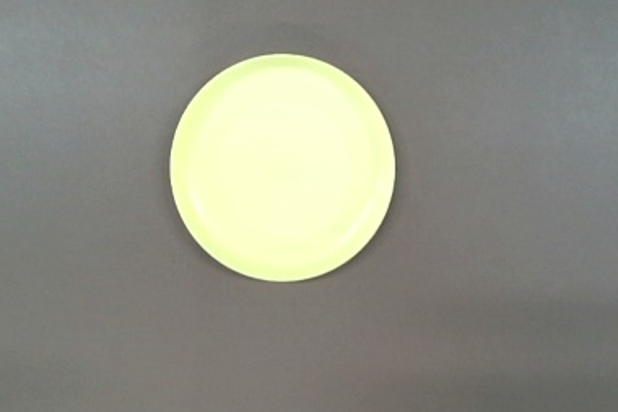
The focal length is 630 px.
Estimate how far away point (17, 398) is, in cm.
57.0
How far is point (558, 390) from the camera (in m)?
0.565
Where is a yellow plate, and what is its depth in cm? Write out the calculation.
Position in the image: (282, 165)
Edges: (282, 54), (282, 280)
Apparent size = 280 − 54 = 226 px
Physical size ≈ 18.5 cm
Distance from the camera = focal length × physical size ÷ apparent size = 630 × 18.5 ÷ 226 = 51.6 cm
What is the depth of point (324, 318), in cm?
55.5
